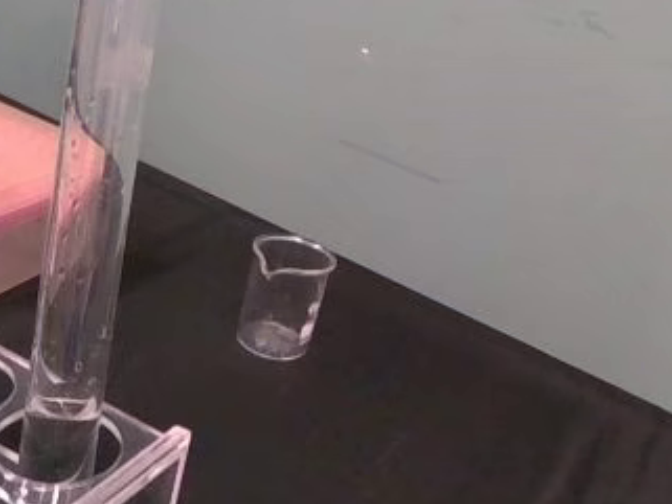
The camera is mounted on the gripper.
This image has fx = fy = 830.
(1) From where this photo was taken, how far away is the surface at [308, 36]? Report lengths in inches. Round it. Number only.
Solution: 31
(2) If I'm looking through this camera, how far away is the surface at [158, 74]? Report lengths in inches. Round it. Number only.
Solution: 35
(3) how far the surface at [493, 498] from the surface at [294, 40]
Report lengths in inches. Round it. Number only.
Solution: 22
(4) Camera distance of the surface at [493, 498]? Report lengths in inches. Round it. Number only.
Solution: 14
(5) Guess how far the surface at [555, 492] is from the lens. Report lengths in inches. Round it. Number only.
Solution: 14
